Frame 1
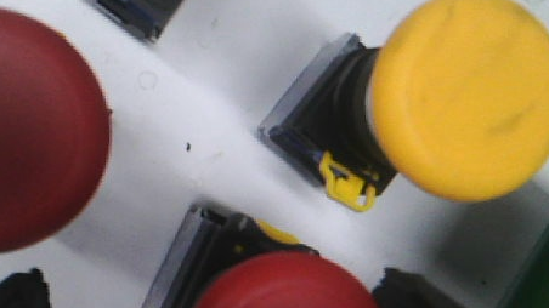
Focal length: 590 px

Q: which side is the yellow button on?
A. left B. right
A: B
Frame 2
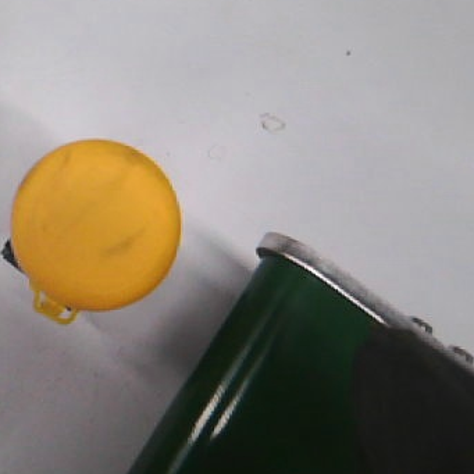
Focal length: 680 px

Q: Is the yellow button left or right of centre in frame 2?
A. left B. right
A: A
